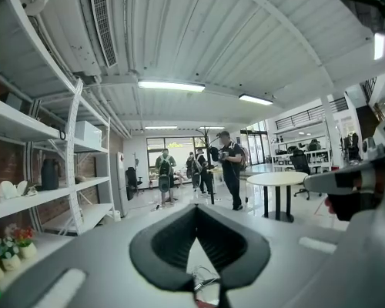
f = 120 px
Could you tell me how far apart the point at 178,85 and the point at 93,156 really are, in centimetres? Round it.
About 231 centimetres apart.
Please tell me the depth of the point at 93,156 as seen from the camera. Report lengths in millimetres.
It's 2120 millimetres away.
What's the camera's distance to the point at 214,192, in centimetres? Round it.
It's roughly 365 centimetres from the lens.
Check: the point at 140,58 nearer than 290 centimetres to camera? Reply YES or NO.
YES
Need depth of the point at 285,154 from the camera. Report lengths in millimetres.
I'd estimate 3133 millimetres.
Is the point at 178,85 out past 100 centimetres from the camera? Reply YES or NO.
YES
